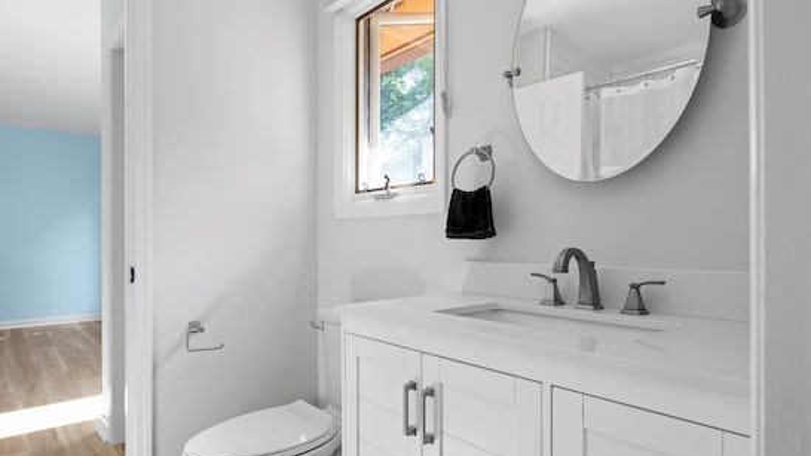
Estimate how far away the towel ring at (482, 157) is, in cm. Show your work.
Edges: (450, 172), (495, 172)
Physical span: about 14.1 cm
Apparent span = 495 - 450 = 45 px
Focal length: about 480 px
Distance = focal length * physical span / apparent span = 480 * 14.1 / 45 = 150.4 cm
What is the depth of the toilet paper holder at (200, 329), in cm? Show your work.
Edges: (184, 344), (224, 344)
Physical span: about 16.1 cm
Apparent span = 224 - 184 = 40 px
Distance = focal length * physical span / apparent span = 480 * 16.1 / 40 = 193.2 cm
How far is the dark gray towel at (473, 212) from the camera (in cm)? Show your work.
Edges: (484, 185), (484, 239)
Physical span: about 16.6 cm
Apparent span = 239 - 185 = 54 px
Distance = focal length * physical span / apparent span = 480 * 16.6 / 54 = 147.6 cm
